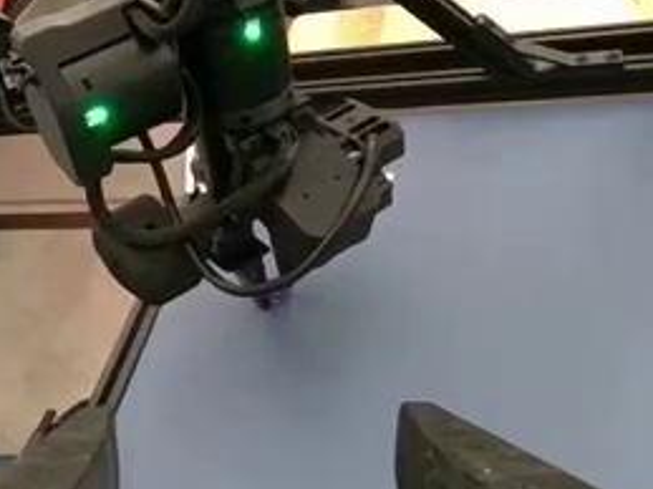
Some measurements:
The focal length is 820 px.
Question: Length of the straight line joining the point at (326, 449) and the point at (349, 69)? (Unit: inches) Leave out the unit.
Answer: 15.7

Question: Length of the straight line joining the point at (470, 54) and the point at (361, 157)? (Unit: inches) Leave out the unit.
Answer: 11.6

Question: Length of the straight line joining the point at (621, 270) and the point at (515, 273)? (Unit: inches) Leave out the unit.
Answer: 2.3

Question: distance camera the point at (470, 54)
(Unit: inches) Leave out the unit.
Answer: 27.2

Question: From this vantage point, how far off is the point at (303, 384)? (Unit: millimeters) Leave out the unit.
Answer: 482

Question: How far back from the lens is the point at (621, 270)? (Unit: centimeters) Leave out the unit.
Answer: 52.1

